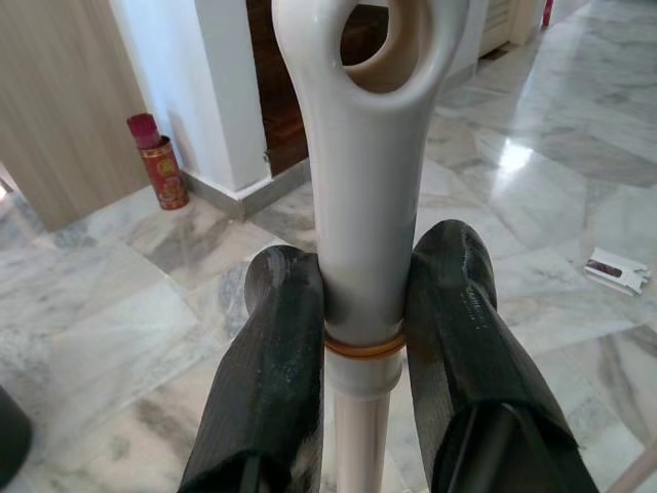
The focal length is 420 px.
depth of pixel column 613, row 410 (inches):
33.8
pixel column 55, row 373 range from camera (inches):
38.0
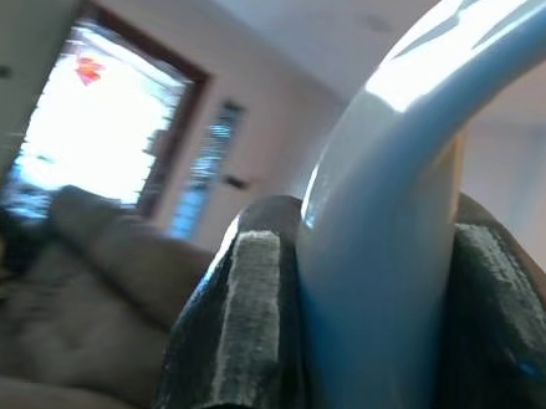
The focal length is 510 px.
depth of pixel column 440, row 298 (inches):
2.6
pixel column 356, row 197 range from camera (inches):
2.4
